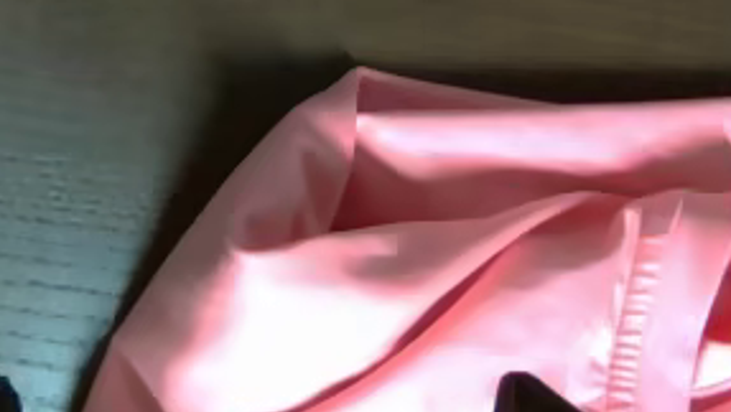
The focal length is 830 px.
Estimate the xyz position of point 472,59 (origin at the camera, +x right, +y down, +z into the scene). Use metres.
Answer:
(0.029, -0.041, 0.236)

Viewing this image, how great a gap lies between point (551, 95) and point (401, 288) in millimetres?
86

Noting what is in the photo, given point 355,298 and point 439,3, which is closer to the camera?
point 355,298

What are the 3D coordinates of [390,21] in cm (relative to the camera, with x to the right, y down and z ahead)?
(0.6, -5.0, 22.5)

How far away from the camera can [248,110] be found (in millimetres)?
217

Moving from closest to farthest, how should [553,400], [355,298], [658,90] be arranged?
[553,400]
[355,298]
[658,90]

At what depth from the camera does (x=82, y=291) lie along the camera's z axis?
0.215 meters

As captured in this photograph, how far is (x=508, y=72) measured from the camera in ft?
0.790

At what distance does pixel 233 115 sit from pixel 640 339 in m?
0.118

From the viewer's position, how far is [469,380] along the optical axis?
0.205 meters

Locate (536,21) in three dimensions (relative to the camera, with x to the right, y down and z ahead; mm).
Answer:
(47, -53, 240)

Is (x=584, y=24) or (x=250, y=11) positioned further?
(x=584, y=24)

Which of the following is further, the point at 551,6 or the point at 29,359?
the point at 551,6

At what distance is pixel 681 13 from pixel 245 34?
0.132 metres

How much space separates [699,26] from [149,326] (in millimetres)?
183

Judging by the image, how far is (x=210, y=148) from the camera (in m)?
0.217

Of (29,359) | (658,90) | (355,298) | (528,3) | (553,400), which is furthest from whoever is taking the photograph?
(658,90)

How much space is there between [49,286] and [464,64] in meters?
0.128

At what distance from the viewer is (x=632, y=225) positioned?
0.224 metres

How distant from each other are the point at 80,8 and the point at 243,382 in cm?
9.9

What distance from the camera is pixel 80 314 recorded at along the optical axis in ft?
0.709

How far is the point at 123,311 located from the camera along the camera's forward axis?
220 mm

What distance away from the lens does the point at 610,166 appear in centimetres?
24.1
